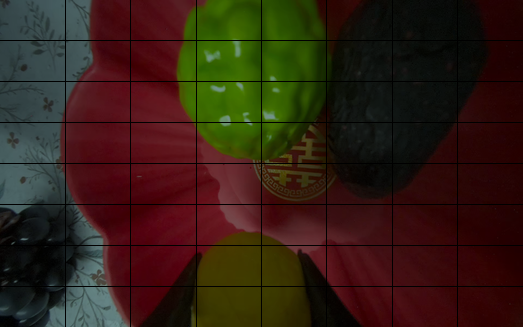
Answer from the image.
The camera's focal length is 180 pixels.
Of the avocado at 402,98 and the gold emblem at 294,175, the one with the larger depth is the gold emblem.
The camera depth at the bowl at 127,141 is 11 centimetres.
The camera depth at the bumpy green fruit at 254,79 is 6 centimetres.
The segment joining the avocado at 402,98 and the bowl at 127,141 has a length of 14 centimetres.
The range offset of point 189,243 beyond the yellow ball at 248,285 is 6 centimetres.
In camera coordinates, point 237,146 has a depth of 8 centimetres.
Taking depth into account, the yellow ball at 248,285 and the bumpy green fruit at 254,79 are 7 centimetres apart.
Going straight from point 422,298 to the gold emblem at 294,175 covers 9 centimetres.
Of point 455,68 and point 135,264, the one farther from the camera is point 135,264.
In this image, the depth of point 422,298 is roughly 10 centimetres.
